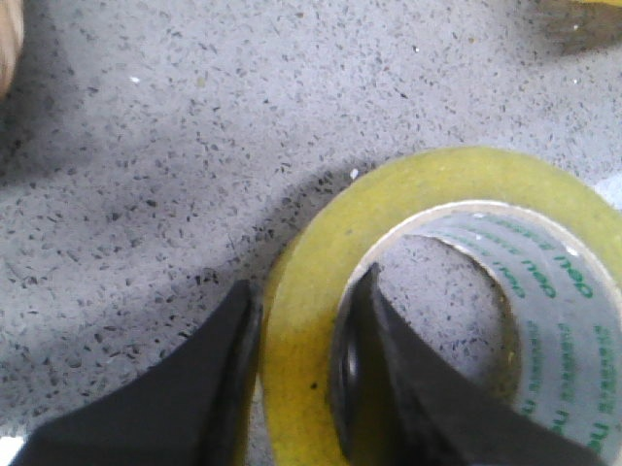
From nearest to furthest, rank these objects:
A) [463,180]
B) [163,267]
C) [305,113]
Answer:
[463,180] < [163,267] < [305,113]

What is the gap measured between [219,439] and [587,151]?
0.667 feet

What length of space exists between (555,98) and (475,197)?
0.12m

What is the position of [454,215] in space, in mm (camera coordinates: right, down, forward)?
(39, 1, 132)

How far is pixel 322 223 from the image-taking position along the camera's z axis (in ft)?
0.39

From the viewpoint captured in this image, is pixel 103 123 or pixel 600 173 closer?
pixel 103 123

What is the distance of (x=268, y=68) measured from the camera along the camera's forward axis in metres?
0.17

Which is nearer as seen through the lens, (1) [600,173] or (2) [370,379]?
(2) [370,379]

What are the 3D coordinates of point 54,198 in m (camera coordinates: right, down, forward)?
(-0.077, -0.004, 0.143)

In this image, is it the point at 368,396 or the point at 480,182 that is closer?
the point at 368,396

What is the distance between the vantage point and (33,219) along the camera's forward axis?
0.14 m

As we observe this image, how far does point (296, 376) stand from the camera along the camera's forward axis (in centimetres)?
11.2

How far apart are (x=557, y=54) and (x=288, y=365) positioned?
0.19m

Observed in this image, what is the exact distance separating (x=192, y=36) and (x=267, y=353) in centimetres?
11.2

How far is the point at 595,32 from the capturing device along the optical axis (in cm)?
22.6

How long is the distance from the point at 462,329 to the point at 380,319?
89 millimetres

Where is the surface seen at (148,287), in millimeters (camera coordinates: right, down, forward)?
(-50, 24, 147)

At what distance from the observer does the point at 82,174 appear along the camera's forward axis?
0.482ft

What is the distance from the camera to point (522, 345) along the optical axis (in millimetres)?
175

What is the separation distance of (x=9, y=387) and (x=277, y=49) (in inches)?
5.33

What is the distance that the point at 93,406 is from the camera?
0.217ft

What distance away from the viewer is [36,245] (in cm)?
14.0

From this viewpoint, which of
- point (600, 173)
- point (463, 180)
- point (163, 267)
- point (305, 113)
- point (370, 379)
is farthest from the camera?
point (600, 173)
